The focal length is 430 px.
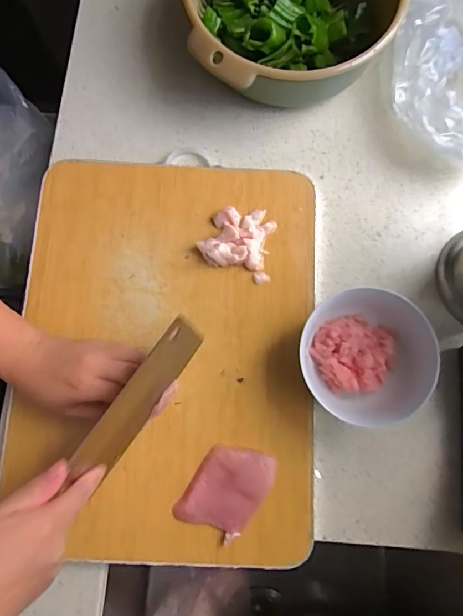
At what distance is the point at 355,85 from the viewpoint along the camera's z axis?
1.650 feet

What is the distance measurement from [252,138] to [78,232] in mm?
223

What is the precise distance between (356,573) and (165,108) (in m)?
0.779

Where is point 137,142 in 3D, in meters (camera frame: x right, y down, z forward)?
(-0.107, -0.194, 0.491)

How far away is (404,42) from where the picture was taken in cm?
46.5

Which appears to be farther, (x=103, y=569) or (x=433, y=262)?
(x=433, y=262)

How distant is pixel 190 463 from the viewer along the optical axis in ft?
1.403

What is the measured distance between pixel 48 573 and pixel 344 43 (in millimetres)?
578

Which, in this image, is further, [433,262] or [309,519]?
[433,262]

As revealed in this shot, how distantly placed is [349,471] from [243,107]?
0.417 meters

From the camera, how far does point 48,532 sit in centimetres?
31.3

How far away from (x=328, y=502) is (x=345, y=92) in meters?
0.456

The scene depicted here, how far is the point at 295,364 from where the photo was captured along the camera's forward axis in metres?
0.438

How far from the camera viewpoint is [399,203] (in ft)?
1.569

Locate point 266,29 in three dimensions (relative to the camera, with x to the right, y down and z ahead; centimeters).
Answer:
(4.0, -30.9, 45.7)

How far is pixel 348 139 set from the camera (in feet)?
1.607

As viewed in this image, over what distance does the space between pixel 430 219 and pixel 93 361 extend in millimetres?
387

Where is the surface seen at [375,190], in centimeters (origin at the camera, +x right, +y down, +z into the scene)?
(16.5, -13.7, 48.0)

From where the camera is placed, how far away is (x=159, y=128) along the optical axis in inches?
19.51

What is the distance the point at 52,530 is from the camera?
315 mm

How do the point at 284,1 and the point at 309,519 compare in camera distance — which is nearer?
the point at 309,519
